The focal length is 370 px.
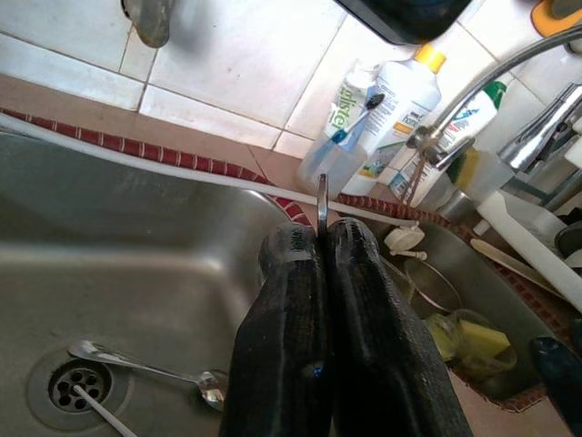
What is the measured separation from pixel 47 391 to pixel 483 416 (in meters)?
0.38

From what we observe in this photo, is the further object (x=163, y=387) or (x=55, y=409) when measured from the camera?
(x=163, y=387)

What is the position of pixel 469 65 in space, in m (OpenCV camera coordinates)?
(0.279, -0.246, 0.572)

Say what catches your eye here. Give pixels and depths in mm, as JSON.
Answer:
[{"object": "drain", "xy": [64, 391], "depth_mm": 315}]

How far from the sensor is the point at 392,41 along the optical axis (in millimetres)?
478

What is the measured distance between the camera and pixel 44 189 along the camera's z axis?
1.085 feet

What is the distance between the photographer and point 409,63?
47.4 centimetres

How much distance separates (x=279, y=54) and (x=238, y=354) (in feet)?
1.41

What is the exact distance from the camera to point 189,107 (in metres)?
0.43

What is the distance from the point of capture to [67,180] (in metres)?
0.33

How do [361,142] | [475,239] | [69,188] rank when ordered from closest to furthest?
[69,188], [361,142], [475,239]

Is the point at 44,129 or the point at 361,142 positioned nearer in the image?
the point at 44,129

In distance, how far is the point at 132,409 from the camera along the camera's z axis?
1.083 feet

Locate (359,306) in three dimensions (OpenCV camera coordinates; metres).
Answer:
(0.012, 0.016, 0.067)

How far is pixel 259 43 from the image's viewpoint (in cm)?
41.3

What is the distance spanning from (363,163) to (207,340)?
0.964 feet

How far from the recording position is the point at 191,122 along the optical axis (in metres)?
0.44
